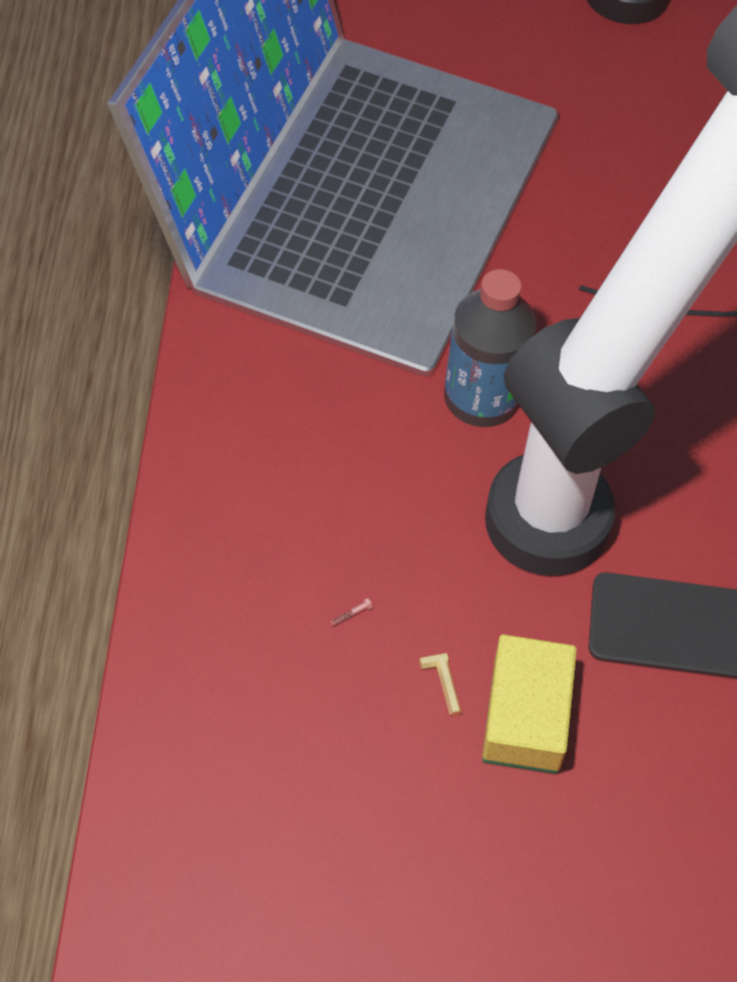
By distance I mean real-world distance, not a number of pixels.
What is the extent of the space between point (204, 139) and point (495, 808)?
60.7 centimetres

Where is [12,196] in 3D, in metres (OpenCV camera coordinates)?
(-0.507, -0.420, 2.595)

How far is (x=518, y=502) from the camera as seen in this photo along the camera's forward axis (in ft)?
4.630

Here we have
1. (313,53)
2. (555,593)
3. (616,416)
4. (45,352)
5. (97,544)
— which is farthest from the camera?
(45,352)

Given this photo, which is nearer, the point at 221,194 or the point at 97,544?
the point at 221,194

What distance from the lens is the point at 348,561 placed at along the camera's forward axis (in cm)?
142.5

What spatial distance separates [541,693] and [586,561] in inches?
5.50

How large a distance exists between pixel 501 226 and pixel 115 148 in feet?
3.899

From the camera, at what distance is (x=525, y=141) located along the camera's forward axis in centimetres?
165.7

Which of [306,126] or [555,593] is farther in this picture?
[306,126]

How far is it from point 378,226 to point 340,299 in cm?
8.9

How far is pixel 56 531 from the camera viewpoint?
2.301 m

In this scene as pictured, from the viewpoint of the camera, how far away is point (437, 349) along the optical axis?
60.06 inches

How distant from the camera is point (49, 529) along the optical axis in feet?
7.553

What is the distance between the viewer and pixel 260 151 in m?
1.611

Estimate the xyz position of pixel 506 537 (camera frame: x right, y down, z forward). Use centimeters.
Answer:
(10.6, 3.6, 140.7)

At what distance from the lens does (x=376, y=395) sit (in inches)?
59.52
